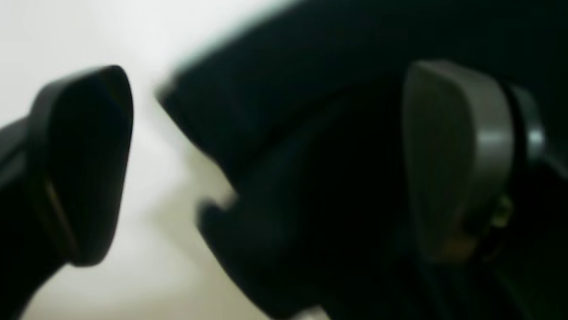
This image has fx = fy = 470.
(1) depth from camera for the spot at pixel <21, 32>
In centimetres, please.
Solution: Around 18.4 centimeters.
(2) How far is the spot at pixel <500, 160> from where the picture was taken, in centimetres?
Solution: Around 7.3 centimeters.
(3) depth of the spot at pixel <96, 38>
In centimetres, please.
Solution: Around 17.4 centimeters.
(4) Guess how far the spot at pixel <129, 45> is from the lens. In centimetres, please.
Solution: Around 17.1 centimeters.
